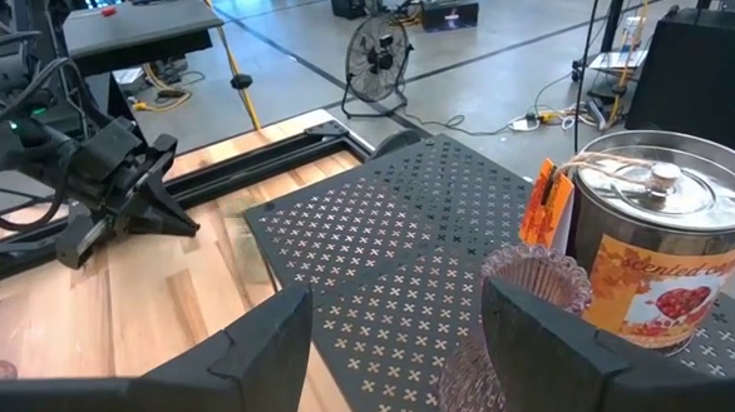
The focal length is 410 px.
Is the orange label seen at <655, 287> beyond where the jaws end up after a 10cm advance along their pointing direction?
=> No.
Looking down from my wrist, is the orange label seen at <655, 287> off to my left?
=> No.
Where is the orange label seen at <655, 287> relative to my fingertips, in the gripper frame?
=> Right 11.6cm, down 3.1cm, forward 5.9cm.
